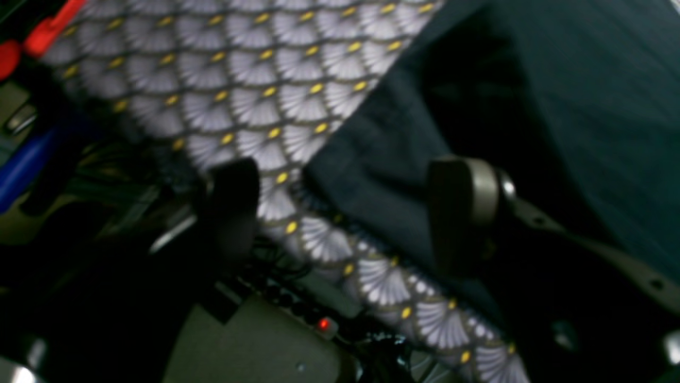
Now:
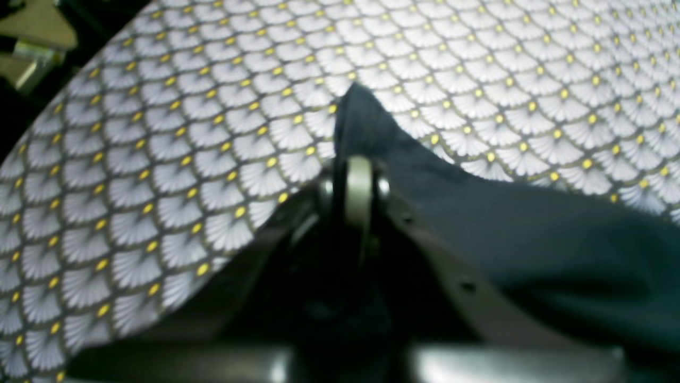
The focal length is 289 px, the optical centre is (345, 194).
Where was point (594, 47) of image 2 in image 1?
out of view
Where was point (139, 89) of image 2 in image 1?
out of view
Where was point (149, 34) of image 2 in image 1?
out of view
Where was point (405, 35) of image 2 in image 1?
out of view
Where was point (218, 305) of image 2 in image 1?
on the gripper
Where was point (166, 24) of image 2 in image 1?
out of view
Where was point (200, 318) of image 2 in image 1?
on the gripper
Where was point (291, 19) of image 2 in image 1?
out of view
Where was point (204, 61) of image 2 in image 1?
out of view
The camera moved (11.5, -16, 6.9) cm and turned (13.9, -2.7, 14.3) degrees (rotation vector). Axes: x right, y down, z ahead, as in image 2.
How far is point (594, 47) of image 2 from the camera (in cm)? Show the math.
Same point in image 1: out of view, so can't triangulate
Estimated depth ≈ 23.6 cm
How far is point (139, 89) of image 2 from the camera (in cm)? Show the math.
Same point in image 1: out of view, so can't triangulate
Estimated depth ≈ 23.5 cm
